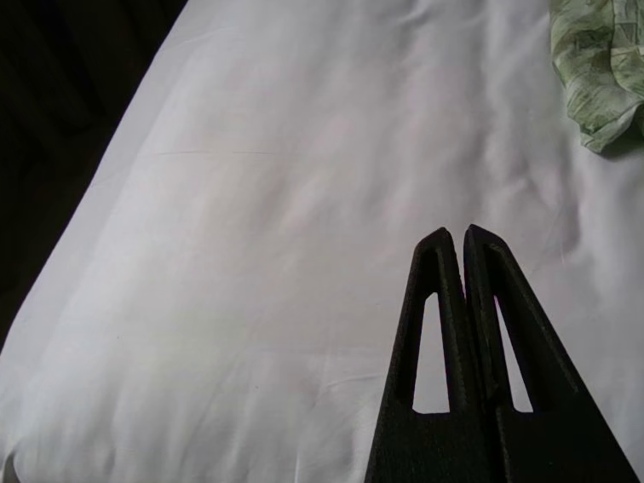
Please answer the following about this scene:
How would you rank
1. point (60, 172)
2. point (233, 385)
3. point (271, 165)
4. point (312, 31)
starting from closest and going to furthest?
point (233, 385), point (271, 165), point (312, 31), point (60, 172)

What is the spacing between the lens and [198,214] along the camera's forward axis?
1.168 feet

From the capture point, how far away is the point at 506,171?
0.36 metres

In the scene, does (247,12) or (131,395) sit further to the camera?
(247,12)

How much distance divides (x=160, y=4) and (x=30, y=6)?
396mm

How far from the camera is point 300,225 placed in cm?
34.4

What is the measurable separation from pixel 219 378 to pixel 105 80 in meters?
1.43

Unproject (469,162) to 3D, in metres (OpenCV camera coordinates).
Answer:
(0.102, -0.055, 0.372)

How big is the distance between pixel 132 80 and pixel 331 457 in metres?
1.47

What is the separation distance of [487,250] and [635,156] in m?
0.32

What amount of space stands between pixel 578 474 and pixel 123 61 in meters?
1.60

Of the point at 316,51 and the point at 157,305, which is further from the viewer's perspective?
the point at 316,51

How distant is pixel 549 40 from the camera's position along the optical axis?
1.523 ft

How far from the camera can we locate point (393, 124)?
15.82 inches

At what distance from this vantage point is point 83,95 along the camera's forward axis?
5.079 feet

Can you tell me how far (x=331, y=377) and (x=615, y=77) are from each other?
314mm

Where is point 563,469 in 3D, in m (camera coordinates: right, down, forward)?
(0.032, 0.030, 0.068)

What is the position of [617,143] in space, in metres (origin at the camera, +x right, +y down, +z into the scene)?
(0.214, -0.072, 0.375)

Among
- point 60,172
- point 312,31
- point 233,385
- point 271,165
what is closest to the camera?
point 233,385

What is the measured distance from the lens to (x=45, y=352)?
316mm

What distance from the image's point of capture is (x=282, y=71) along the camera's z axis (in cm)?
45.0

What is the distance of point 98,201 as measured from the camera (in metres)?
0.37

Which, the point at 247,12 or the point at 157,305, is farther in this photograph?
the point at 247,12
